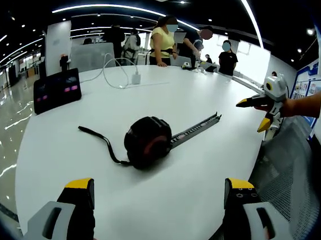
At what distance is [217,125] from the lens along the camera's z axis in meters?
0.375

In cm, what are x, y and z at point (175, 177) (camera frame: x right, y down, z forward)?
(2.8, 10.8, 20.5)

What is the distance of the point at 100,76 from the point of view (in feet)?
2.235

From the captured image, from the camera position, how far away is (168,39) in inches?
53.81

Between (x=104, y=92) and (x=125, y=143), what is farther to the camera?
(x=104, y=92)

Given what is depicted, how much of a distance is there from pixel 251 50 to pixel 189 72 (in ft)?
15.520

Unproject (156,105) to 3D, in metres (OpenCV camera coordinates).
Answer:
(-0.014, -0.054, 0.429)

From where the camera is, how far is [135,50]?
2.578 m

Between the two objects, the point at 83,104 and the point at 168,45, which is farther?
the point at 168,45

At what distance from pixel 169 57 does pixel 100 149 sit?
5.187ft

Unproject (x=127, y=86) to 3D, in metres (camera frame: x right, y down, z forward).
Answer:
(-0.162, -0.167, 0.561)

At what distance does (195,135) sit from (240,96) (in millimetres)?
822

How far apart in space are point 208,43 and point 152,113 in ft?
20.211

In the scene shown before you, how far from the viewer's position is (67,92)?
35.4cm

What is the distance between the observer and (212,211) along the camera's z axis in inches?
5.74

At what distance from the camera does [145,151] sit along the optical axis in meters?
0.180

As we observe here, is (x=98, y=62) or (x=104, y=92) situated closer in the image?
(x=104, y=92)

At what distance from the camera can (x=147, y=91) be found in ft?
1.745

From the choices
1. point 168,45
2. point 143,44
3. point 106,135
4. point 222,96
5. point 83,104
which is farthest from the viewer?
point 143,44

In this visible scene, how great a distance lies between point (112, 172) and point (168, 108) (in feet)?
0.964

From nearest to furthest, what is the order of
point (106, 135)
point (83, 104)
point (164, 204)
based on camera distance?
point (164, 204) < point (106, 135) < point (83, 104)

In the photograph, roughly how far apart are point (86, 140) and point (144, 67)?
39.47 inches

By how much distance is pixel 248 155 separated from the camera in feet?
0.866
